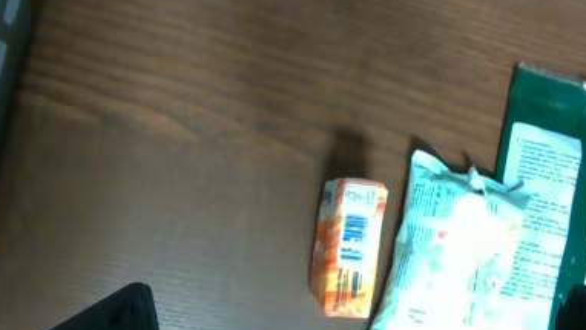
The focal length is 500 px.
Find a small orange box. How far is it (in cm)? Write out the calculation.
Location: (355, 197)
Endpoints: (337, 315), (356, 178)
Apparent span = √((356 − 337)² + (315 − 178)²) = 138 px
Real span ≈ 7.4 cm
Depth = focal length × real span / apparent span = 500 × 7.4 / 138 = 26.8 cm
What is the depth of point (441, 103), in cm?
34.9
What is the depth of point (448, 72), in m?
0.353
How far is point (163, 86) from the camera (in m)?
0.312
